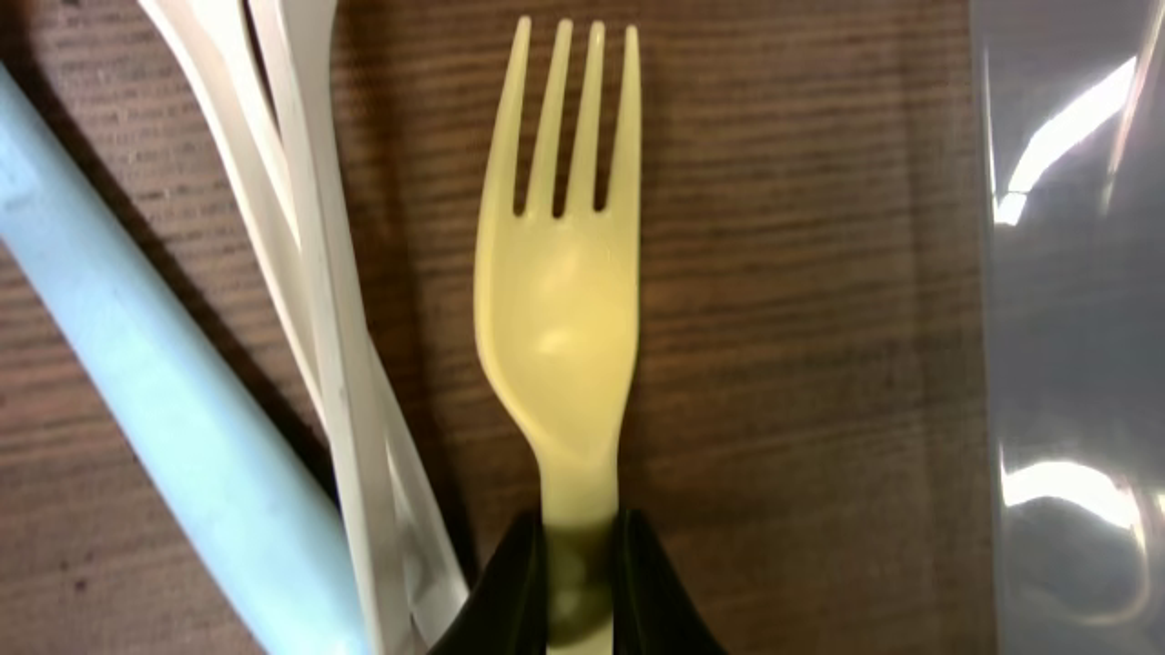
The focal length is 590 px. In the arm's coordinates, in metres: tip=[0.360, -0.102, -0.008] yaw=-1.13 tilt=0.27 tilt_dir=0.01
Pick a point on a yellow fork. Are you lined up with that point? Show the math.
Yellow fork: at (556, 272)
Spot straight below the gripper: (578, 538)
Error right in the image ≈ -0.003 m
Error up in the image ≈ 0.042 m
Image right, in the arm's axes = (cos(yaw), sin(yaw)) = (cos(-1.13), sin(-1.13)) = (0.427, -0.904)
Image up, in the arm's axes = (-sin(yaw), cos(yaw)) = (0.904, 0.427)
Move = error right * image right + error up * image up = -0.003 * (0.427, -0.904) + 0.042 * (0.904, 0.427) = (0.037, 0.021) m
Goal = tip + move = (0.360, -0.102) + (0.037, 0.021) = (0.397, -0.081) m
Distance to move = sqrt(0.037^2 + 0.021^2) = 0.043 m
Lined up (within 0.02 m)? 0.043 >= 0.02, so no
